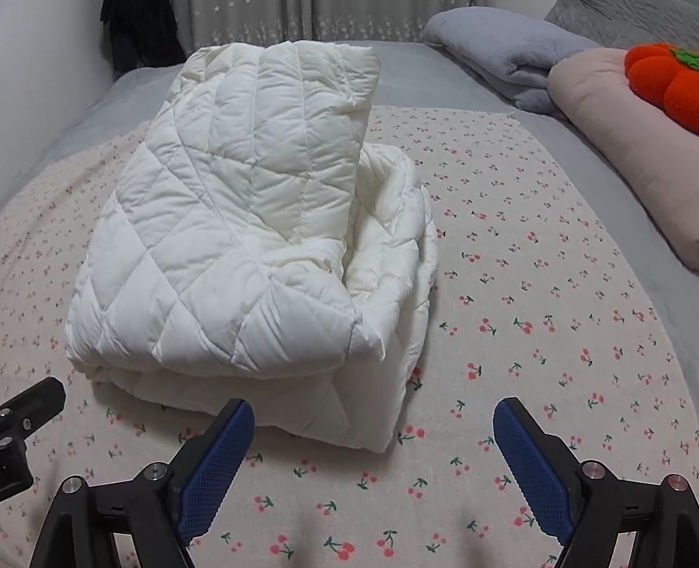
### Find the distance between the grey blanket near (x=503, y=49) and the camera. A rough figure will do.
From the lens, the grey blanket near (x=503, y=49) is about 0.62 metres away.

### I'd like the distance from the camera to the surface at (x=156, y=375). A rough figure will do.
Relative to the camera, the surface at (x=156, y=375) sits at a depth of 0.17 metres.

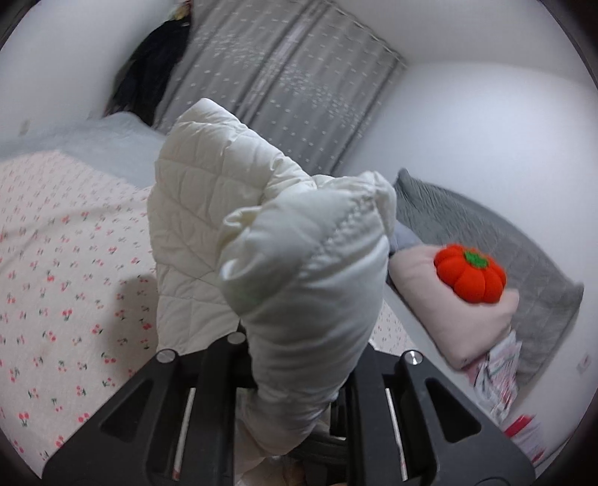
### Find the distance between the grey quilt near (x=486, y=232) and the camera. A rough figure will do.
From the lens, the grey quilt near (x=486, y=232) is about 0.95 metres away.

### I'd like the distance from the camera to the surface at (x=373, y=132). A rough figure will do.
Relative to the camera, the surface at (x=373, y=132) sits at a depth of 2.33 metres.

